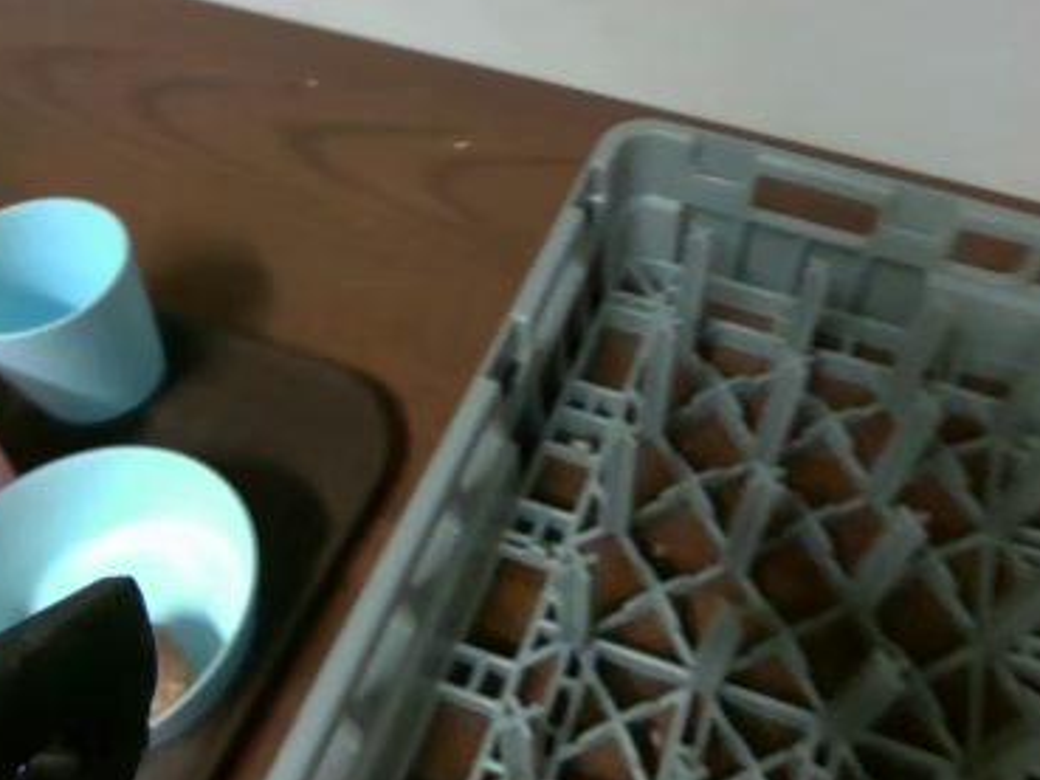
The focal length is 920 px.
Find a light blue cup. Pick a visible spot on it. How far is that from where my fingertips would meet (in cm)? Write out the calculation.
Where the fingertips would meet: pixel (623, 655), depth ≈ 9.5 cm
Light blue cup: pixel (29, 285), depth ≈ 40.5 cm
Ahead = object depth − fingertip depth = 40.5 − 9.5 = 31.0 cm
Right of the fingertips ≈ -26.6 cm
Down from the fingertips ≈ -5.0 cm
Straight-line distance = √(ahead² + right² + down²) = √(31.0² + (-26.6)² + (-5.0)²) = 41.2 cm
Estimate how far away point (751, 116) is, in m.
0.577
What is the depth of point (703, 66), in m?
0.559
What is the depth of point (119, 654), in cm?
8.5
